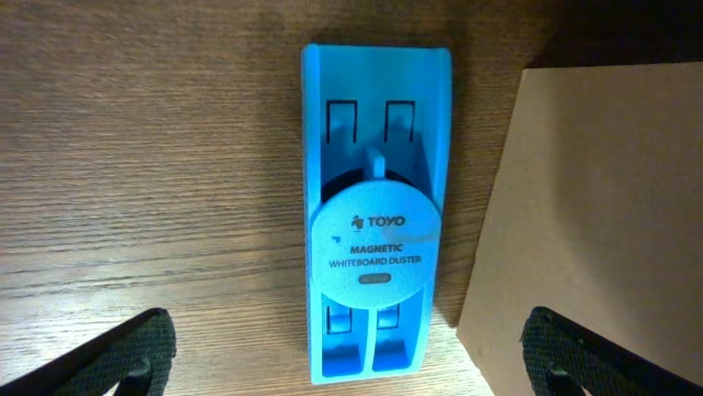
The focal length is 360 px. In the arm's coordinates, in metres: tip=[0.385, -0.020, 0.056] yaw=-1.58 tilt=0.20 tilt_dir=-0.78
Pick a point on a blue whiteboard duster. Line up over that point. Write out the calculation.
Blue whiteboard duster: pixel (377, 88)
Where the gripper would land: (333, 251)
Offset right in the picture ≈ 0.017 m
Offset up in the picture ≈ 0.060 m
Picture right, in the arm's axes = (cos(yaw), sin(yaw)) = (cos(-1.58), sin(-1.58)) = (-0.009, -1.000)
Picture up, in the arm's axes = (-sin(yaw), cos(yaw)) = (1.000, -0.009)
Move = offset right × picture right + offset up × picture up = 0.017 × (-0.009, -1.000) + 0.060 × (1.000, -0.009) = (0.060, -0.018) m
Target = tip + move = (0.385, -0.020) + (0.060, -0.018) = (0.445, -0.038) m
Distance to move = √(0.060² + (-0.018)²) = 0.063 m
Already lined up (within 0.02 m)? 0.063 ≥ 0.02, so no
